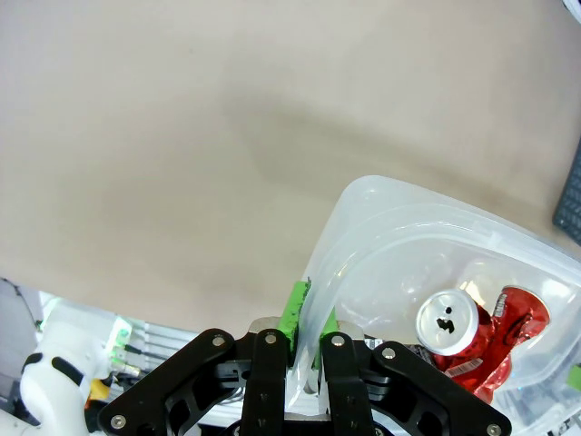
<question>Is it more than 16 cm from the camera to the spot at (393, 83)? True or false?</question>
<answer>true</answer>
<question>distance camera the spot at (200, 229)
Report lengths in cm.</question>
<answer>35.4</answer>
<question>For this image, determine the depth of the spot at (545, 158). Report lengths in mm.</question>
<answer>361</answer>
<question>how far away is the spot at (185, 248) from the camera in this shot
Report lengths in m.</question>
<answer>0.362</answer>
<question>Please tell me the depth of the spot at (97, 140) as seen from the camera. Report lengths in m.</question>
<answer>0.299</answer>
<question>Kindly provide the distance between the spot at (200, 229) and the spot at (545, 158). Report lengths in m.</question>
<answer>0.471</answer>
